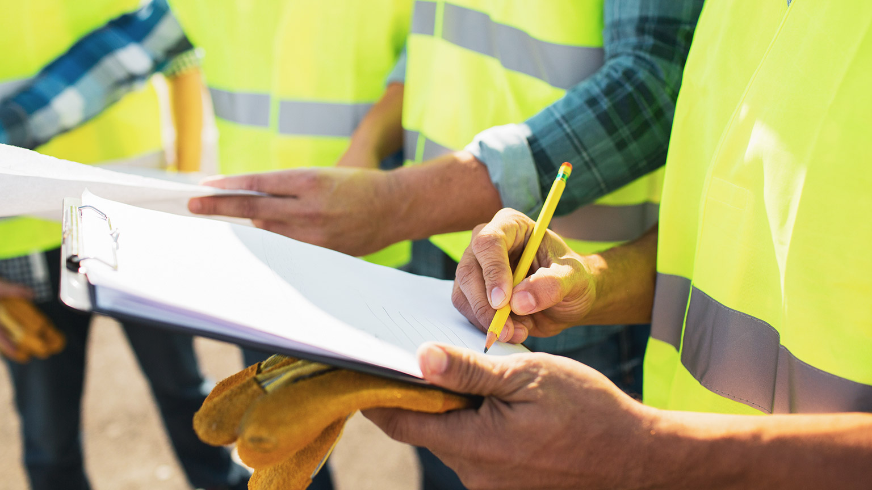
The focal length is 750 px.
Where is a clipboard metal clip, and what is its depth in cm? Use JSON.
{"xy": [76, 238], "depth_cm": 47.3}
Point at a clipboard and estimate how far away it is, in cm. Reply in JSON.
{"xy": [224, 331], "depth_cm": 44.3}
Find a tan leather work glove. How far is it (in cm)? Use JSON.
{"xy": [301, 415], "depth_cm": 45.3}
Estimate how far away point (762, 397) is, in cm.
58.0
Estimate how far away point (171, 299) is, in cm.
43.6
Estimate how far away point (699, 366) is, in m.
0.626
